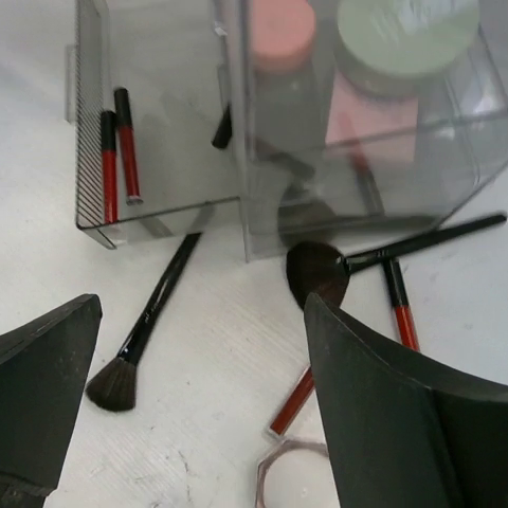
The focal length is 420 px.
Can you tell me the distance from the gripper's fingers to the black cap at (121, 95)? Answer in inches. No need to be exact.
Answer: Approximately 10 in.
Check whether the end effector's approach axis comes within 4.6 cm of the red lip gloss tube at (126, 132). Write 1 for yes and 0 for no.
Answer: 0
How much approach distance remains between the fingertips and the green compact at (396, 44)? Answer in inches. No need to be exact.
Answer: Roughly 6 in.
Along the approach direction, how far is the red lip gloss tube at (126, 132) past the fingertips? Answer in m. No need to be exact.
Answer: About 0.21 m.
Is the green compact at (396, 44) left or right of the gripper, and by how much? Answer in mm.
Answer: My estimate is 101 mm to the right.
